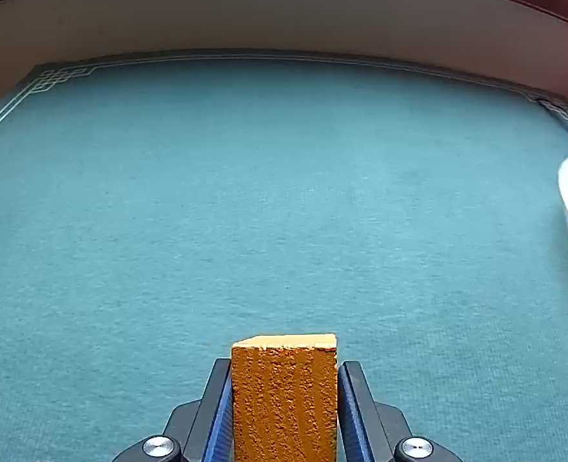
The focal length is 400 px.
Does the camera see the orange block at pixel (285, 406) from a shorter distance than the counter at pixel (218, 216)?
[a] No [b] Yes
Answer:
[b]
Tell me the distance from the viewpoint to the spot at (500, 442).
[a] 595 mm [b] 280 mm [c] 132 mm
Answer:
[c]
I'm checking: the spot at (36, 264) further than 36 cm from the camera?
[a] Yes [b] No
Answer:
[b]
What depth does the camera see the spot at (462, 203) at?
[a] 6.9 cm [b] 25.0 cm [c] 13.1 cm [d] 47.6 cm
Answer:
[b]
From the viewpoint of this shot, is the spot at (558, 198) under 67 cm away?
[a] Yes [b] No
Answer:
[a]
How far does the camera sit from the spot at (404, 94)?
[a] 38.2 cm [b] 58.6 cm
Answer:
[a]
